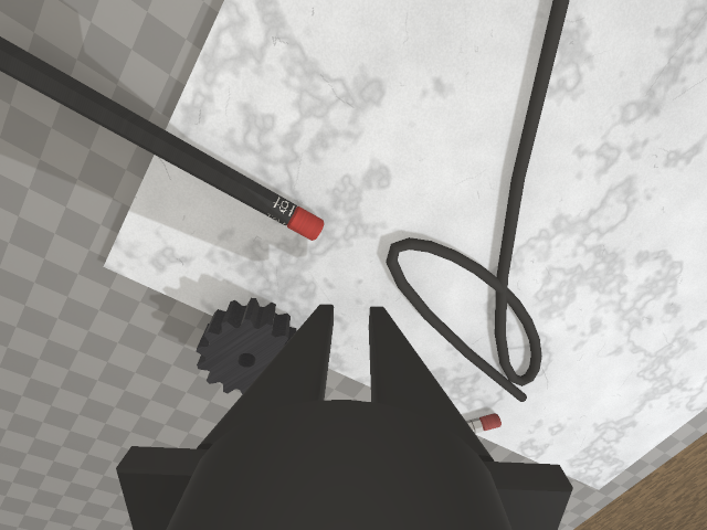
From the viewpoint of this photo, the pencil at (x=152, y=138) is 12.6 centimetres away.
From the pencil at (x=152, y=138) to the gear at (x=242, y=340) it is 8.6 centimetres.
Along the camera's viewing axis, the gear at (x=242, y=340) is 15.6 centimetres out.
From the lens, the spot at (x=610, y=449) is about 24.7 centimetres away.
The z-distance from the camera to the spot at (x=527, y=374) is 20.3 centimetres.
